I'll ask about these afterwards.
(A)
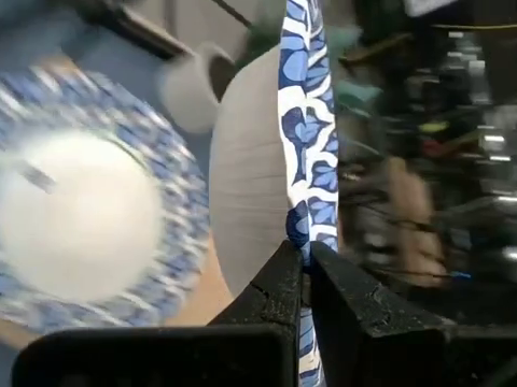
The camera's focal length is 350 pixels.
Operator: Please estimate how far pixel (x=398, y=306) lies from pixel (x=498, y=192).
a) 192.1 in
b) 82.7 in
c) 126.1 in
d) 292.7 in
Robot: c) 126.1 in
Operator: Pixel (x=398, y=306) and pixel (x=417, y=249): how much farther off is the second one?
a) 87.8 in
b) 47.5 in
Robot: a) 87.8 in
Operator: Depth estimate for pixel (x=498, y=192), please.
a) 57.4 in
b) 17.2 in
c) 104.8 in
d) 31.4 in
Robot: c) 104.8 in
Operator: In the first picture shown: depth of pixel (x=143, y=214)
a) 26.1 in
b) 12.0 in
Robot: b) 12.0 in
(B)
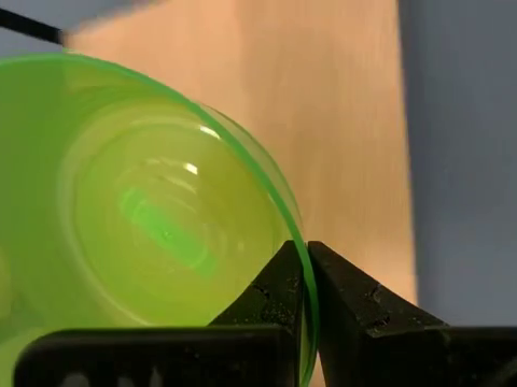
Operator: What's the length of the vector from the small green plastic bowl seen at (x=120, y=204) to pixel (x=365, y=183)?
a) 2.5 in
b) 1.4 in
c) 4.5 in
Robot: c) 4.5 in
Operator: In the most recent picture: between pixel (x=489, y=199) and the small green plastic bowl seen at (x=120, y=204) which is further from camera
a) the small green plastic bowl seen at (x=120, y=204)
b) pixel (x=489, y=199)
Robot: b) pixel (x=489, y=199)
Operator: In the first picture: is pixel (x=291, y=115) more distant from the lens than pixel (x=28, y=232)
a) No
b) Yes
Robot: a) No
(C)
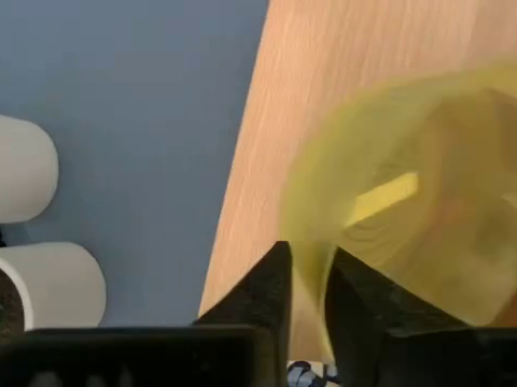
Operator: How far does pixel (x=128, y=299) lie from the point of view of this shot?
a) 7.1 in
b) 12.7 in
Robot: b) 12.7 in
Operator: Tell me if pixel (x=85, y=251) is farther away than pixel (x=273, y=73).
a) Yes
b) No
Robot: a) Yes
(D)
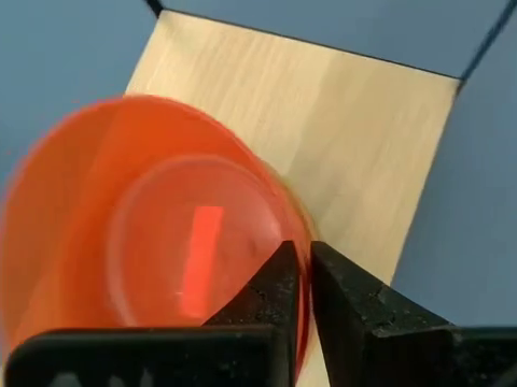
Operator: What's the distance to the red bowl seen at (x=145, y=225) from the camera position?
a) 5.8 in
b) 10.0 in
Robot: a) 5.8 in
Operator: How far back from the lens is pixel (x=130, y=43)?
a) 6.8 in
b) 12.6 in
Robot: b) 12.6 in
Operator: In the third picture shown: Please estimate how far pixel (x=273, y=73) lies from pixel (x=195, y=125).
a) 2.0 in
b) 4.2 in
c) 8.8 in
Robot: b) 4.2 in
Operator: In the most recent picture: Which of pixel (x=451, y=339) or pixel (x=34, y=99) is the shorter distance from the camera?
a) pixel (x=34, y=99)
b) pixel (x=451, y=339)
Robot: b) pixel (x=451, y=339)
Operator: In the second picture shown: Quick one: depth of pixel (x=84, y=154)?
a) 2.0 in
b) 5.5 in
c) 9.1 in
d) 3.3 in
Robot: b) 5.5 in
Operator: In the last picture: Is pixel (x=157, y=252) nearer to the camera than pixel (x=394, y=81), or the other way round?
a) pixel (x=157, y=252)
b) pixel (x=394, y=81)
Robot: a) pixel (x=157, y=252)
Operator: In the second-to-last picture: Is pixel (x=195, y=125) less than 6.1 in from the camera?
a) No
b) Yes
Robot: a) No
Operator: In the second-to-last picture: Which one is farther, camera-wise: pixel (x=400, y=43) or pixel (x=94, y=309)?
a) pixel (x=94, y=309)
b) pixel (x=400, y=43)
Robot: a) pixel (x=94, y=309)
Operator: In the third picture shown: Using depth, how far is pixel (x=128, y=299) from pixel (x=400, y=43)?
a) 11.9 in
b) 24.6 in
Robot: a) 11.9 in
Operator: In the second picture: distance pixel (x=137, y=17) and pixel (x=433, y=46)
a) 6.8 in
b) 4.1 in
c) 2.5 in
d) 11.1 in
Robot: a) 6.8 in
